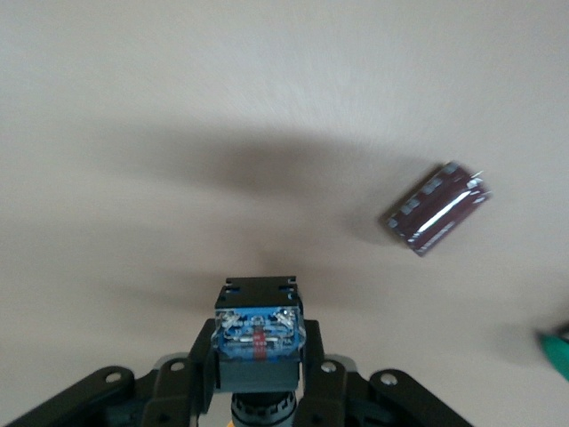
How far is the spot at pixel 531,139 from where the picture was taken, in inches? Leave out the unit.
8.0
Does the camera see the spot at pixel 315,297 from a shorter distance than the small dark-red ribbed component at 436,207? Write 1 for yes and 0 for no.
0
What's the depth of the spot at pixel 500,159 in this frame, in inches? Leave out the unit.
8.1
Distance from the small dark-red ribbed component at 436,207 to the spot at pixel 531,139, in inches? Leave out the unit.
3.0
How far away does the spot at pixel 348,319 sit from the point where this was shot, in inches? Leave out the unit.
9.2
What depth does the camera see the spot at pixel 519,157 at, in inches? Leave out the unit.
8.1
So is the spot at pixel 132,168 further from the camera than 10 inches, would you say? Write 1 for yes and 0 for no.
0
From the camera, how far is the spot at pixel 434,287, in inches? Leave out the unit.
8.9
